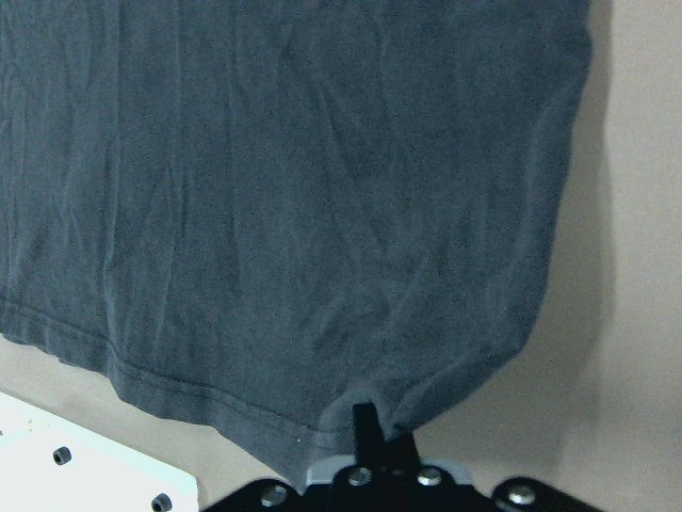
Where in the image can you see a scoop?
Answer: This image doesn't seem to have a scoop in it.
